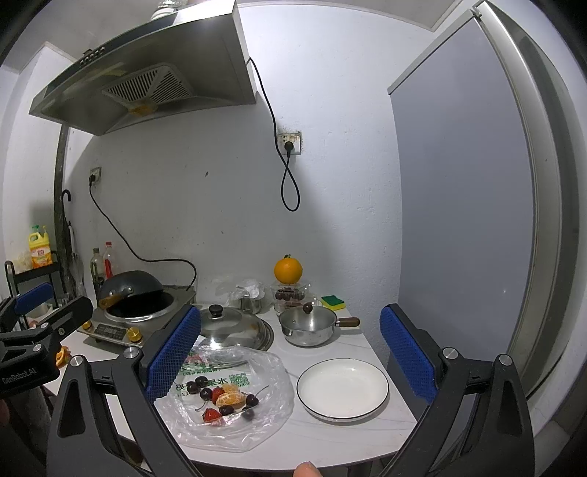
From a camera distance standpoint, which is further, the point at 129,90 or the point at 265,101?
the point at 265,101

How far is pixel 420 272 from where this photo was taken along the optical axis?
572 mm

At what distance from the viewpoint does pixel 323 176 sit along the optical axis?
2.805ft

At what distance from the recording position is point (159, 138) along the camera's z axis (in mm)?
818

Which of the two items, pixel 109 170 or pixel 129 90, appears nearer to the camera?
pixel 129 90

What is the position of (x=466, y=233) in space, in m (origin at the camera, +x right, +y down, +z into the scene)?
(0.384, -0.013, 0.382)

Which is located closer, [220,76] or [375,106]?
[220,76]

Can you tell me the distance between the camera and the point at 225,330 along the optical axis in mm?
573

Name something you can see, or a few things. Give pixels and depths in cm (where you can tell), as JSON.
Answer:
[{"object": "small steel pot", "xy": [308, 325]}, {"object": "clear plastic bag", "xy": [272, 378]}, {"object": "empty white plate", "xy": [342, 388], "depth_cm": 39.2}, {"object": "whole orange", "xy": [288, 270], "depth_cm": 72.9}, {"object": "glass pan lid", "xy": [231, 325]}, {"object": "grey fridge", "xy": [477, 220], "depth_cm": 34.7}]

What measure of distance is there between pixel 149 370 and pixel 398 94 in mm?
825

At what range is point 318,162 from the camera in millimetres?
849

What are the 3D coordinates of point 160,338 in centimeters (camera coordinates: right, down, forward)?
(-5.5, 4.2, 7.8)

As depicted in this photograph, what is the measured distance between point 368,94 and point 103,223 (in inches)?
55.32

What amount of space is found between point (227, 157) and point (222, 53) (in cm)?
43.7

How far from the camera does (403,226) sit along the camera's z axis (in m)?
0.659

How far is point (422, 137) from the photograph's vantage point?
0.500 m

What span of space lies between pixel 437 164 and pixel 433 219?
14.3 cm

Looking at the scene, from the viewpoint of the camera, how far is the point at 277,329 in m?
0.695
